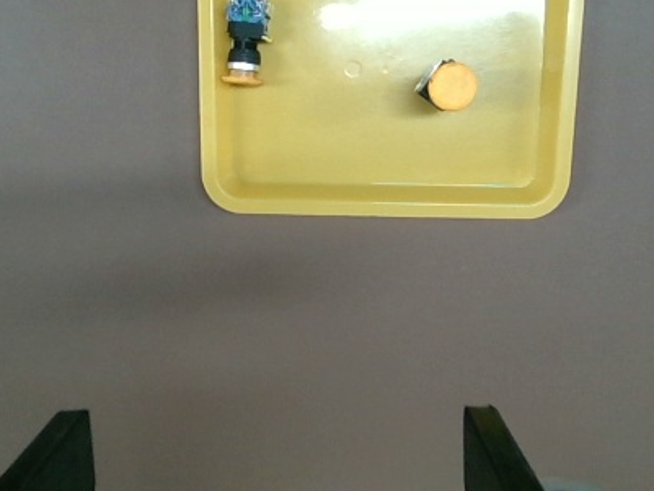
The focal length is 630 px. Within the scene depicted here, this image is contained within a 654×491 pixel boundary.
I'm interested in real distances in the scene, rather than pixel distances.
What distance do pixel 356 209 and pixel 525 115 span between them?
17.9 cm

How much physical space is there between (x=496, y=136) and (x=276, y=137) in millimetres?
206

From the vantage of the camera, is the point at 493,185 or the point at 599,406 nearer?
the point at 493,185

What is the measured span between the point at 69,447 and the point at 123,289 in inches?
20.47

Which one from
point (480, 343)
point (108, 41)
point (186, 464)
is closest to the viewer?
point (108, 41)

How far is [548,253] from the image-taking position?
60.6 cm

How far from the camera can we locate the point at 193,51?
57.1cm

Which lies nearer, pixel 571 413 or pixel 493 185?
pixel 493 185

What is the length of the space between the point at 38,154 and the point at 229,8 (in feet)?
0.782

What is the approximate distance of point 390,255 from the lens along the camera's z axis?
2.016 ft

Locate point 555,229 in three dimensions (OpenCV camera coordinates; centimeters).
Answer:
(21.6, -1.6, 60.0)

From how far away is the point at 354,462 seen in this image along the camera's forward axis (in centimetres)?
67.6

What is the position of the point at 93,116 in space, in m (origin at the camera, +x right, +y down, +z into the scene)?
(-0.223, -0.123, 0.593)

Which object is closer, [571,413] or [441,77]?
[441,77]

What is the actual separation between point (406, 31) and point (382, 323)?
0.922 ft

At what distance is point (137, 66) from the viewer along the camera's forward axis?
57.8cm

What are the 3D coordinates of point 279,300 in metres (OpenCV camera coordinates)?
(-0.047, 0.054, 0.633)

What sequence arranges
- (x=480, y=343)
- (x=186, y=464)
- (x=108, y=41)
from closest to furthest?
(x=108, y=41), (x=480, y=343), (x=186, y=464)

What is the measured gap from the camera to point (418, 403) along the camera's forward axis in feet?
2.146

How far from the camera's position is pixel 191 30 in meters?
0.566

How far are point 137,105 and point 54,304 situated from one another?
224 millimetres

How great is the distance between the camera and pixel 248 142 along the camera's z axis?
59.4 cm

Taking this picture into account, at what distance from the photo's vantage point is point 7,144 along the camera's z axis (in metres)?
0.604
